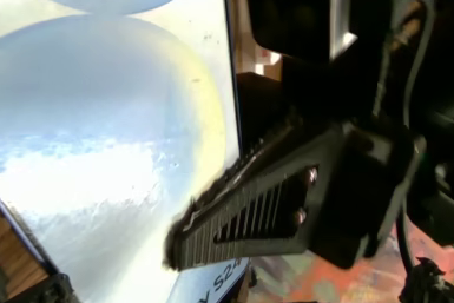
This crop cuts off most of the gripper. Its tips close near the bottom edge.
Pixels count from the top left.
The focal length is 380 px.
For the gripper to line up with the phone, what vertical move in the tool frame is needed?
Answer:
up: 2.3 inches
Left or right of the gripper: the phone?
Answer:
left
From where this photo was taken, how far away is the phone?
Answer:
2.9 inches
